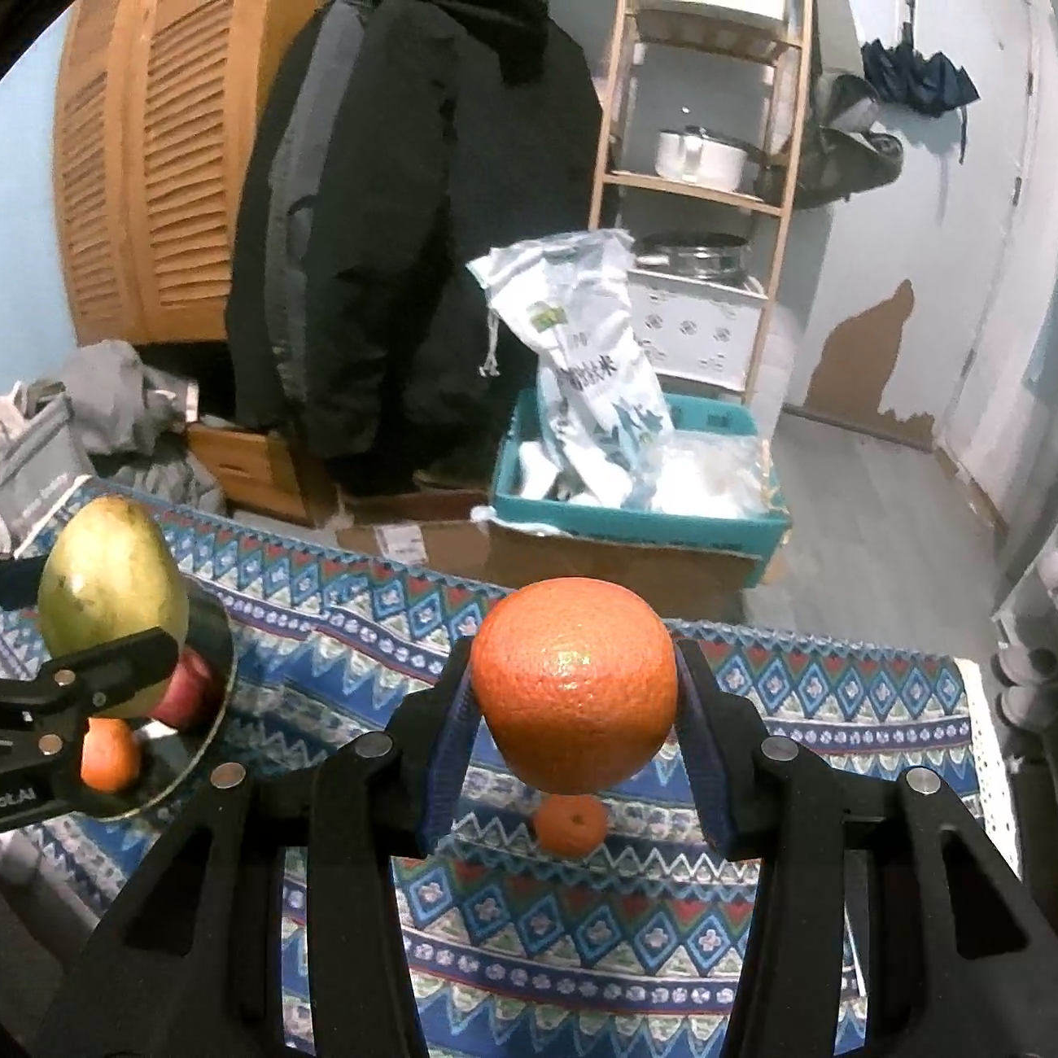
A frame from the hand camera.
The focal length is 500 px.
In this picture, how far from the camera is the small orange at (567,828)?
26.4 cm

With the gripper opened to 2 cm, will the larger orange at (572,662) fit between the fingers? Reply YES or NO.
NO

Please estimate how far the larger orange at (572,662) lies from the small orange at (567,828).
23.2 cm

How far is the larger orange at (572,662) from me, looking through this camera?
9.1 cm

